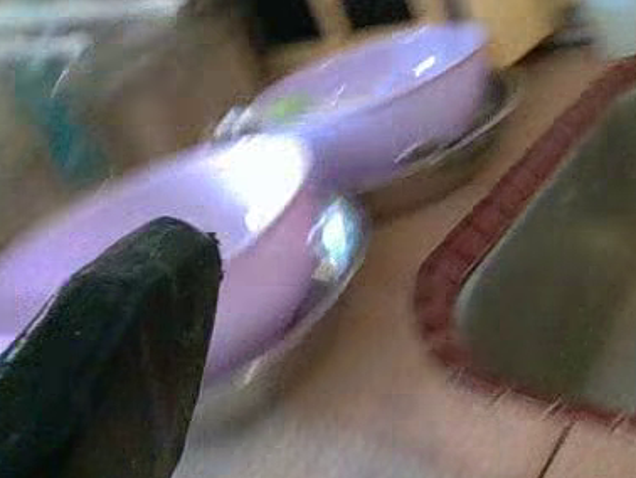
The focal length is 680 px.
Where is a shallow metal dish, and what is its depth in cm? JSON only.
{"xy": [241, 391], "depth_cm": 23.2}
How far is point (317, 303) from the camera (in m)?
0.249
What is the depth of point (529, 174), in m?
0.371
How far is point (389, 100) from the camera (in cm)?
33.2
